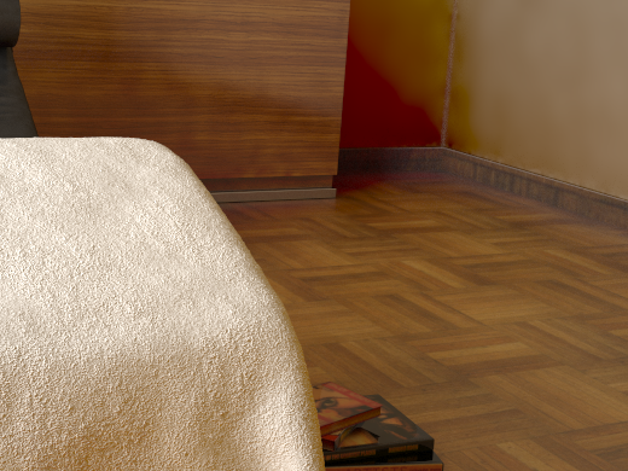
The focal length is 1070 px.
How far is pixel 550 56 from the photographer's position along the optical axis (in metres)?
3.95

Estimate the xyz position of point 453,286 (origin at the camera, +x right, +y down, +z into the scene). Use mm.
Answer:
(361, 129, 2855)

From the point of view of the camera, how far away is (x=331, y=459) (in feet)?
5.74

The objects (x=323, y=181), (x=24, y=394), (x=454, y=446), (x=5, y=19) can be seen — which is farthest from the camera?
(x=323, y=181)

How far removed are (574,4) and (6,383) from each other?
3.13 meters

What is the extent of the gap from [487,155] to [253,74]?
1206 millimetres

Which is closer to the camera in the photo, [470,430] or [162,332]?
[162,332]

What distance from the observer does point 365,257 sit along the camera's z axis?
306 cm

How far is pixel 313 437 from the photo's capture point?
4.20ft

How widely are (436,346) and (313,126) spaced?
1451 mm

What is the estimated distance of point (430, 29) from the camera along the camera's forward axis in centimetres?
437

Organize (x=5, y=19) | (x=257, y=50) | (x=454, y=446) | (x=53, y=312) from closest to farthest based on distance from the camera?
(x=53, y=312)
(x=454, y=446)
(x=5, y=19)
(x=257, y=50)

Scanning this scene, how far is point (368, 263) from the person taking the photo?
3.00 m

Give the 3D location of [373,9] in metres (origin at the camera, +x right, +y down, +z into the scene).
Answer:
(0.24, -0.90, 4.21)

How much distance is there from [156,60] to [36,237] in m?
2.10

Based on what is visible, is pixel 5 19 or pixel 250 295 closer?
pixel 250 295

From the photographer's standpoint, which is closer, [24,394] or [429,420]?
[24,394]

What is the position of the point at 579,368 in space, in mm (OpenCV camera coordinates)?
(553, 273, 2340)

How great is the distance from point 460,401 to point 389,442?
13.5 inches

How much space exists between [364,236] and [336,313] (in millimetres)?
781

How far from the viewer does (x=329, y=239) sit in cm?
323

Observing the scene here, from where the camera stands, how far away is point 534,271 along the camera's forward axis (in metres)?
3.08

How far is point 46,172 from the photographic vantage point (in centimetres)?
144
